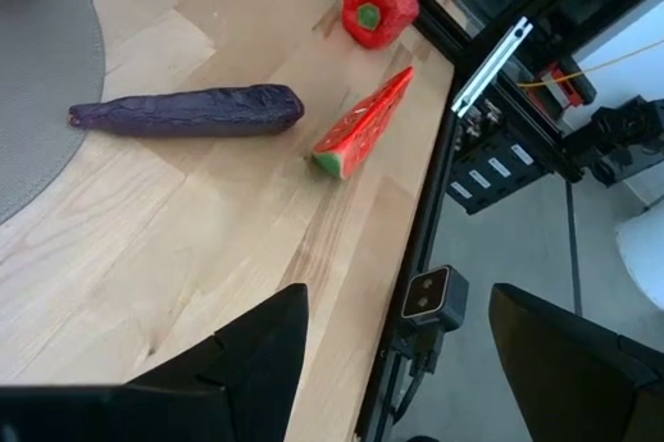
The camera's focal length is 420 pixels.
Given the eggplant located at (187,110), is the slice located at (364,122) left or right of it in the image?
right
Considering only vertical motion in the image, which direction moves the gripper toward the slice located at (364,122)?
up
Considering only up and down in the image, which one takes the gripper away from the eggplant located at (187,110)?
down
